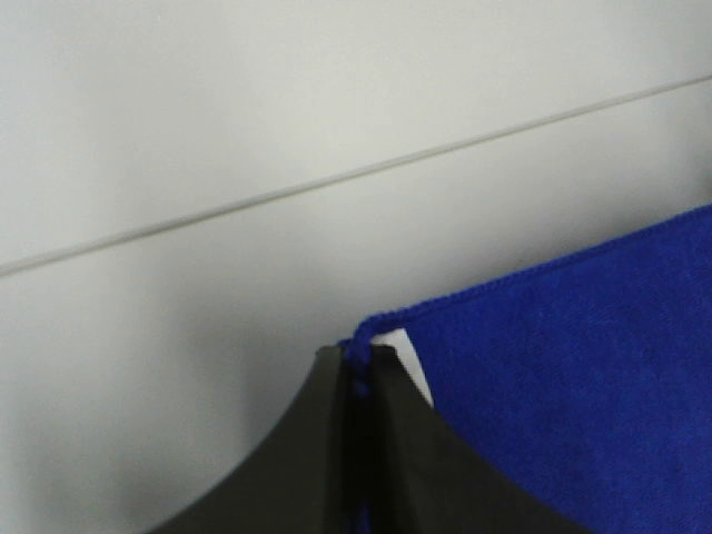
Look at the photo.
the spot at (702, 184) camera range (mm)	293
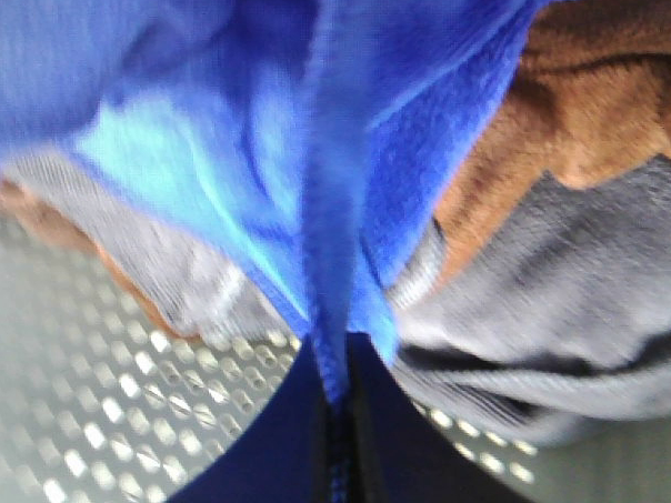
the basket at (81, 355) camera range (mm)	218
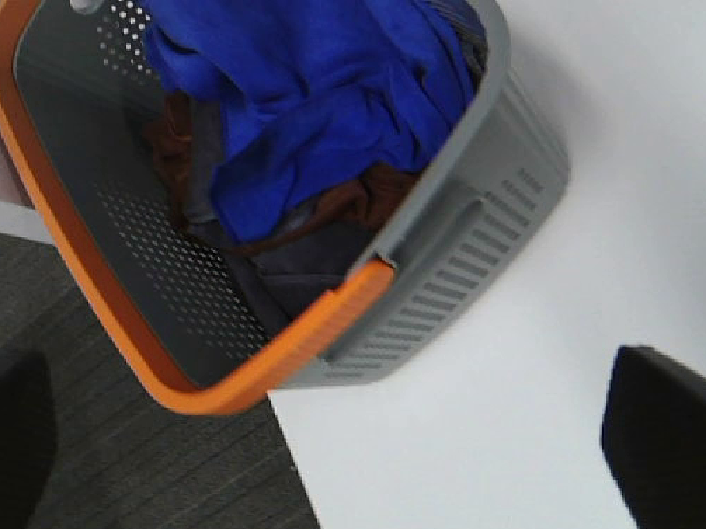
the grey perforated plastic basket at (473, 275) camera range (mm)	438
